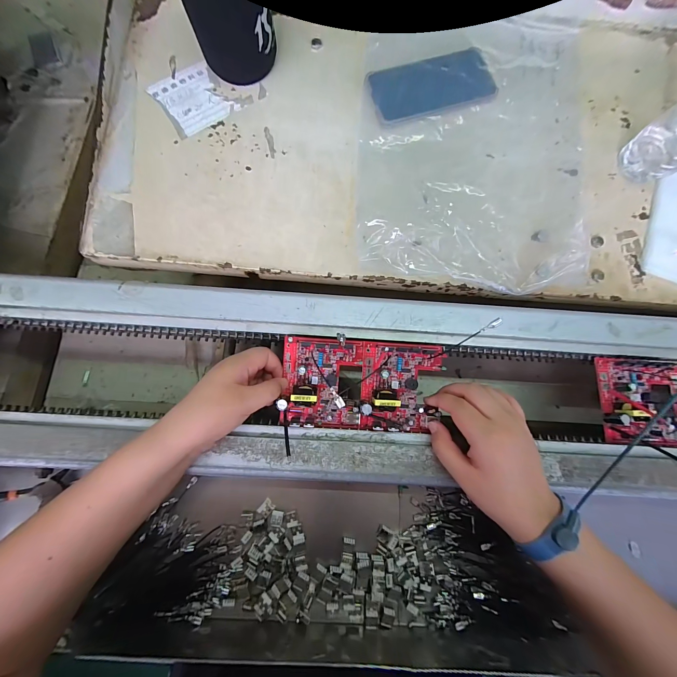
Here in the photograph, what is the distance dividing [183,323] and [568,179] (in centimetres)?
50.9

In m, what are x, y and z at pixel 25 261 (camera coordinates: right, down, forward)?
(-0.476, -0.116, 0.449)

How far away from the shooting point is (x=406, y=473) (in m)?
0.297

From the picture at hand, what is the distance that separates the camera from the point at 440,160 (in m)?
0.378

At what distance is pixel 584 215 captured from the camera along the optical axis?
376 mm

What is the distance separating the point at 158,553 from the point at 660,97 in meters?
0.848

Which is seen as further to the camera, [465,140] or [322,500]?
[322,500]

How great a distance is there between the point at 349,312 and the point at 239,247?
0.153m

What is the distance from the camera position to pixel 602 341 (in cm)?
33.4

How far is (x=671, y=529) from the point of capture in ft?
1.148

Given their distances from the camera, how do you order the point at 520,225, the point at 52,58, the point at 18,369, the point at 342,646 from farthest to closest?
1. the point at 52,58
2. the point at 18,369
3. the point at 520,225
4. the point at 342,646

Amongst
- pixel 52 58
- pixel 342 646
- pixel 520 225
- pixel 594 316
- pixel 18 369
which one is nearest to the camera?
pixel 342 646

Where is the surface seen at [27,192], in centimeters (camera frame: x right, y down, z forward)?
(-50.4, -23.6, 47.8)

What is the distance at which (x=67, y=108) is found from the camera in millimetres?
508

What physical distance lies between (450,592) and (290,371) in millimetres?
295

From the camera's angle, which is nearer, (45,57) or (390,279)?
(390,279)

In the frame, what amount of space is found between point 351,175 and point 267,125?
124mm

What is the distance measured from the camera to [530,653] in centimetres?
28.9

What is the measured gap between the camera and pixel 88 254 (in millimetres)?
336

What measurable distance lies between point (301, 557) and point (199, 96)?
56.4 cm

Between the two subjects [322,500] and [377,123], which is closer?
[377,123]

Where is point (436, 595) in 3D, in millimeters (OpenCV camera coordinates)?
(107, 278, 320)

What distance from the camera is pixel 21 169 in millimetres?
481
